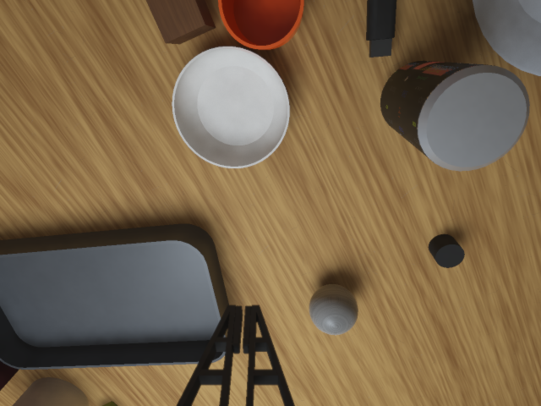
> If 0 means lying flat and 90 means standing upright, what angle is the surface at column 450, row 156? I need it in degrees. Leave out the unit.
0
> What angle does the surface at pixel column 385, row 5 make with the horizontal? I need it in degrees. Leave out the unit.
0
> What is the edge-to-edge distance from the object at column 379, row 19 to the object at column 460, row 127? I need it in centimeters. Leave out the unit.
1.6
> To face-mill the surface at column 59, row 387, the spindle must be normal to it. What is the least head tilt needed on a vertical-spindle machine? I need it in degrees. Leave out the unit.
86
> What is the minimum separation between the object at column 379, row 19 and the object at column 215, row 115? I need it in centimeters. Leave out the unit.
7.8
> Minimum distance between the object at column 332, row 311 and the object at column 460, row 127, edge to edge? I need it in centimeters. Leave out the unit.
18.1
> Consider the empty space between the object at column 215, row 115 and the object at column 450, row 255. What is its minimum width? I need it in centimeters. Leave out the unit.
20.4
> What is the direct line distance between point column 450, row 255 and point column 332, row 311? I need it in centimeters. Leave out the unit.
13.9
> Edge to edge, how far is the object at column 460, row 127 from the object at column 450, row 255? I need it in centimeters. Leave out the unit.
12.1
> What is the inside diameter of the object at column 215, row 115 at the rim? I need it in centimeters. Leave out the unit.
10.6
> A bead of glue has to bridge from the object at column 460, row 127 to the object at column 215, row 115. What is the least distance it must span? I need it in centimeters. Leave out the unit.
8.5
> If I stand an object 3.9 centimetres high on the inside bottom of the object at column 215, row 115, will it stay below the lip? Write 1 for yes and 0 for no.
0
